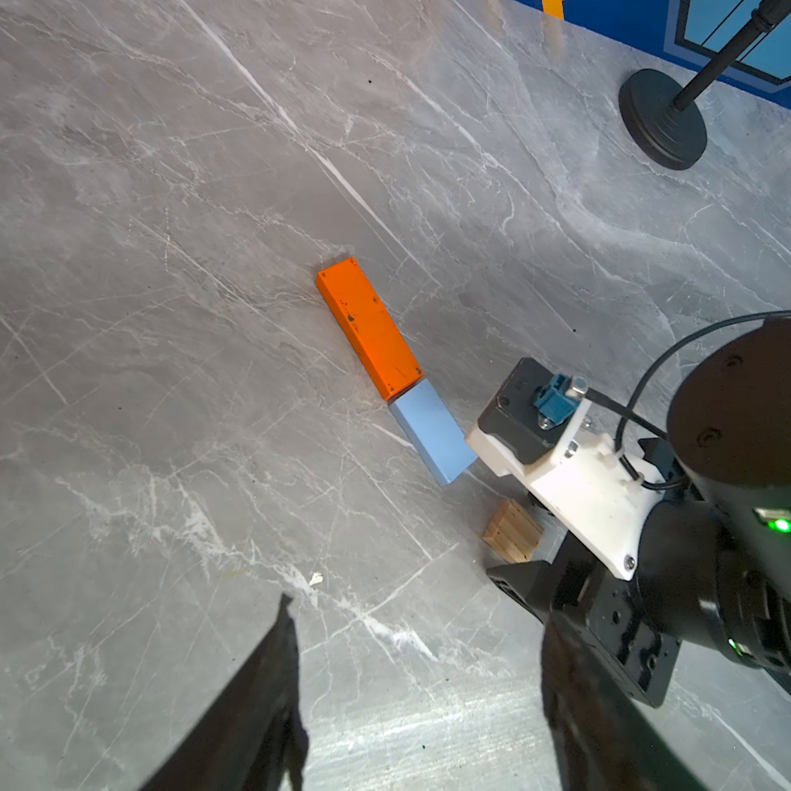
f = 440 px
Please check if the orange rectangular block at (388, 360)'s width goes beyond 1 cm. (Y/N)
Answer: Y.
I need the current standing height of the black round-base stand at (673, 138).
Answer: It's 1.6 cm tall.
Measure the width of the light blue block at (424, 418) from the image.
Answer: I'd put it at 3.1 cm.
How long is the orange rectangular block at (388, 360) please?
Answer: 9.0 cm, roughly.
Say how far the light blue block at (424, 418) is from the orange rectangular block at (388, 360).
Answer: The distance is about 4.2 cm.
